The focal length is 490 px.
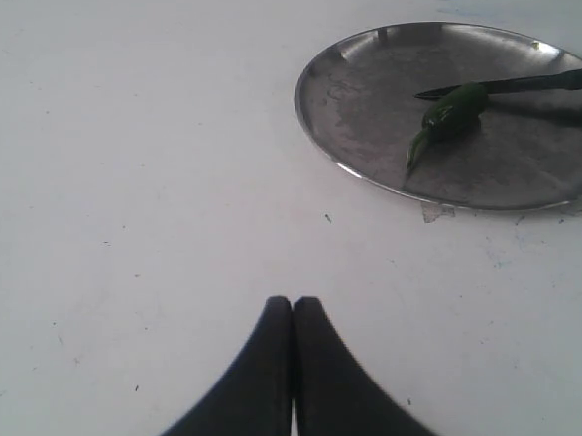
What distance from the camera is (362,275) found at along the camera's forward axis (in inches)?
10.98

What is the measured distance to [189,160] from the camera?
0.361 metres

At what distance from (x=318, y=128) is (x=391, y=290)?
0.160 meters

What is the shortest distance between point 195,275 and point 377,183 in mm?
133

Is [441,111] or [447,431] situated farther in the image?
[441,111]

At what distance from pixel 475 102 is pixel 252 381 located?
350 millimetres

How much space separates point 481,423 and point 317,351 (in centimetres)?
16.3

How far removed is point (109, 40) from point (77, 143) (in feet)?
0.633

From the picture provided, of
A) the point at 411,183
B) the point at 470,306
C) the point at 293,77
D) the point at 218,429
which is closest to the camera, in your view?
the point at 218,429

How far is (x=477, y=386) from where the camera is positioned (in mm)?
230

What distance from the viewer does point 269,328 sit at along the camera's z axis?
0.099 metres

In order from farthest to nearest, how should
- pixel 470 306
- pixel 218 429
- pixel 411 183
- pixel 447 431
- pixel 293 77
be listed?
1. pixel 293 77
2. pixel 411 183
3. pixel 470 306
4. pixel 447 431
5. pixel 218 429

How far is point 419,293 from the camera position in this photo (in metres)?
0.269

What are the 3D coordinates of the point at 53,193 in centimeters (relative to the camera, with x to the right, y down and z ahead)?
(-16.3, -1.7, 33.5)

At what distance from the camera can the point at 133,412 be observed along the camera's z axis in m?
0.223

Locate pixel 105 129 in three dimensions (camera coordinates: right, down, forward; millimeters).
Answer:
(-150, -72, 392)

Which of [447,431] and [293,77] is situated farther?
[293,77]

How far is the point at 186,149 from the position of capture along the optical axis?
1.214ft

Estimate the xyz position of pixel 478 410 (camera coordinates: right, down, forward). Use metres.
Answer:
(0.083, 0.085, 0.223)

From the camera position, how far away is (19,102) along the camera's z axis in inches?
16.71

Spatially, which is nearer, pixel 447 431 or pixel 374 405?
pixel 374 405

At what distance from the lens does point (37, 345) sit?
0.817 ft

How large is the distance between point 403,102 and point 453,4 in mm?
246
